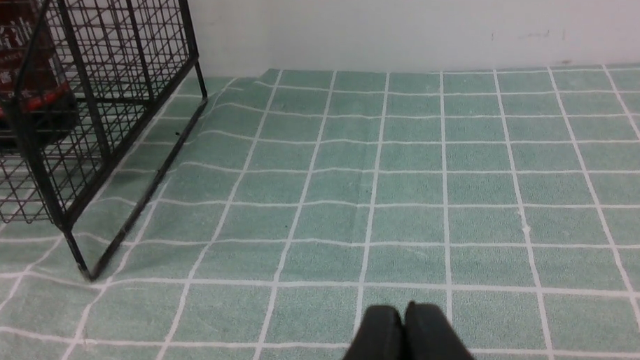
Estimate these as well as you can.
### Compute the depth of the point at (51, 99) in camera coordinates.
A. 0.434 m
B. 0.250 m
A

### Compute the depth of the point at (277, 24) in camera coordinates.
A. 0.922 m
B. 1.451 m
C. 0.585 m
C

### Compute the depth of the point at (215, 218) in camera coordinates.
A. 0.425 m
B. 0.843 m
A

